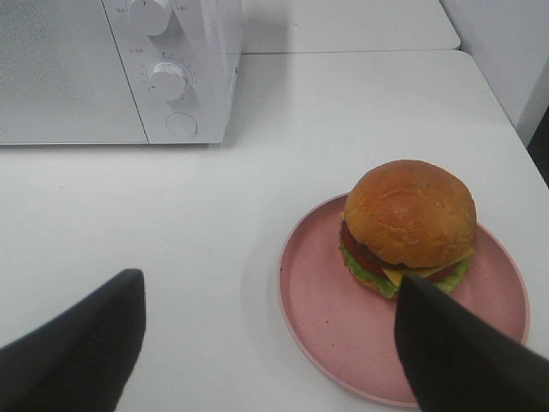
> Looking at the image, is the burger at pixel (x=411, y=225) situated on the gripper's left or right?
Right.
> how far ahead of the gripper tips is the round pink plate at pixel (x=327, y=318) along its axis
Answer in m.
0.205m.
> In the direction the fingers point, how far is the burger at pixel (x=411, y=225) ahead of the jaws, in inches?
7.5in.
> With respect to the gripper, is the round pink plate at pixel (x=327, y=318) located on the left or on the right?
Right.
